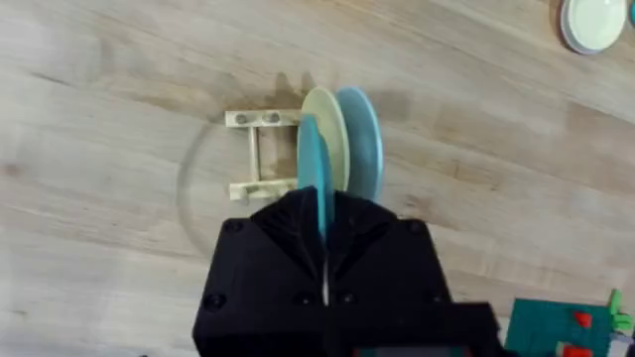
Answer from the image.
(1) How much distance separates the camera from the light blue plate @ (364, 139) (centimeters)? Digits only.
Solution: 26.9
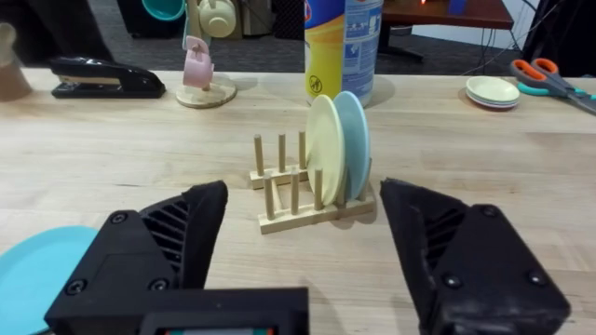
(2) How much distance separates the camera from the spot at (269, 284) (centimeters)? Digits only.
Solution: 31.2
